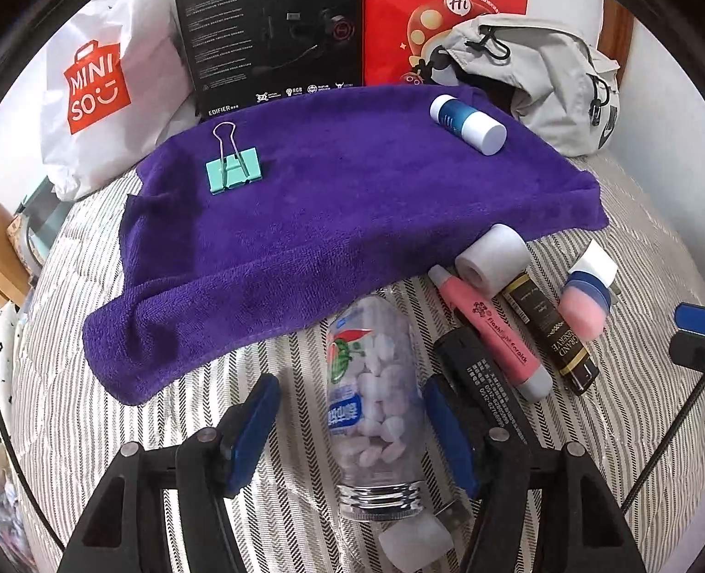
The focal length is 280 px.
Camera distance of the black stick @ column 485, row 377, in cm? 10.9 cm
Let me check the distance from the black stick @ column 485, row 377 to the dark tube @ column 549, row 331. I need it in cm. 5.0 cm
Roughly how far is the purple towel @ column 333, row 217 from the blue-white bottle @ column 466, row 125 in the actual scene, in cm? 15.9 cm
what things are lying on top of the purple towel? a mint green binder clip and a blue and white cylinder
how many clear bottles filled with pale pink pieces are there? just one
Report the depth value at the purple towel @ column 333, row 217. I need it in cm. 17.1 cm
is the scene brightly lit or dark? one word bright
